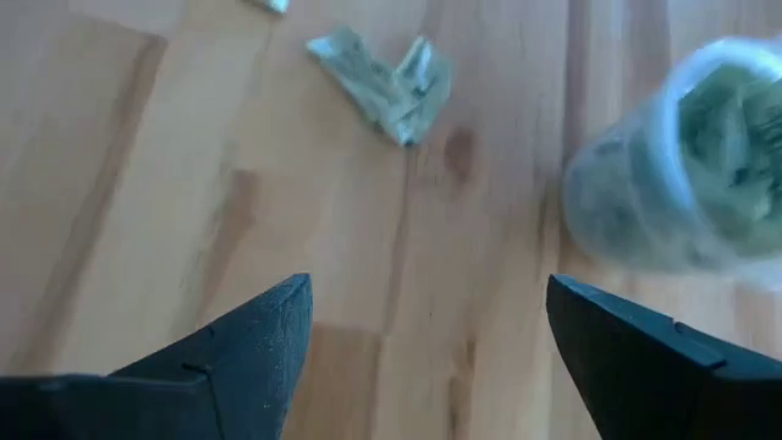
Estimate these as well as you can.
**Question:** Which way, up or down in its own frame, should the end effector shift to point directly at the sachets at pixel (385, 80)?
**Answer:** Up.

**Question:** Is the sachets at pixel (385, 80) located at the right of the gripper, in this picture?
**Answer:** Nope.

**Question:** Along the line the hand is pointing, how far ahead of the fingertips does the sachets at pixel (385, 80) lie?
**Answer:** 12.7 centimetres.

